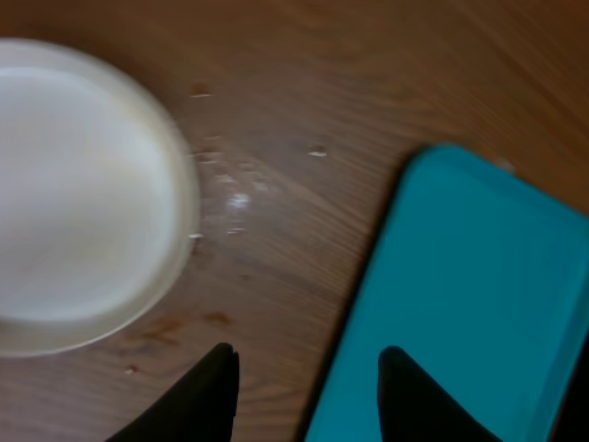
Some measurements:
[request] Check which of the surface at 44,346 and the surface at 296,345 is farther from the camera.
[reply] The surface at 296,345.
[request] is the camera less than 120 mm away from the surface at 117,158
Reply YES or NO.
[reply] NO.
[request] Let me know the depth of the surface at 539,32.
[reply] 392 mm.
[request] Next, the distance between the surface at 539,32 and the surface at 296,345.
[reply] 389 mm.
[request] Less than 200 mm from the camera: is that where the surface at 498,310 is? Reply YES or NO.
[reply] NO.
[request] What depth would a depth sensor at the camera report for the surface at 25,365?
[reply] 274 mm.
